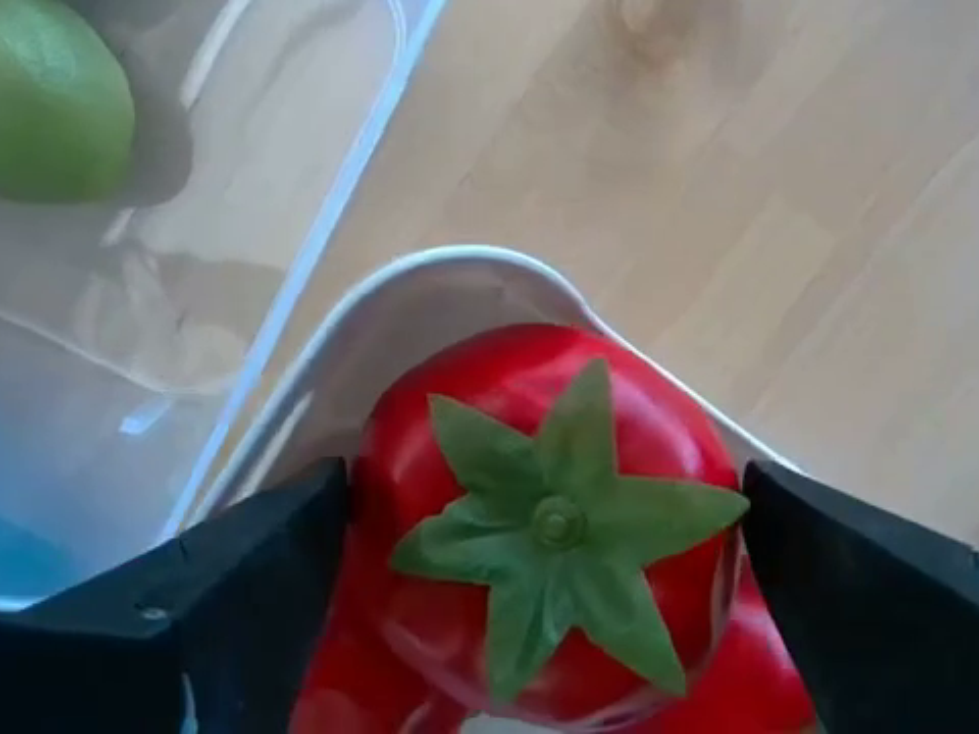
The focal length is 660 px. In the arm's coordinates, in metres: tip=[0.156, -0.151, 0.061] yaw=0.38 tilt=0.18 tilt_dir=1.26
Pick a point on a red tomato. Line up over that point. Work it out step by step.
Red tomato: at (504, 374)
Going straight down, the gripper lands at: (523, 489)
Offset right in the image ≈ -0.006 m
Offset up in the image ≈ 0.023 m
Image right, in the arm's axes = (cos(yaw), sin(yaw)) = (cos(0.38), sin(0.38)) = (0.929, 0.371)
Image up, in the arm's axes = (-sin(yaw), cos(yaw)) = (-0.371, 0.929)
Move = offset right × image right + offset up × image up = -0.006 × (0.929, 0.371) + 0.023 × (-0.371, 0.929) = (-0.014, 0.019) m
Target = tip + move = (0.156, -0.151) + (-0.014, 0.019) = (0.142, -0.132) m
Length of the move = √((-0.014)² + 0.019²) = 0.024 m
Lined up to begin with (within 0.02 m)? 0.024 ≥ 0.02, so no
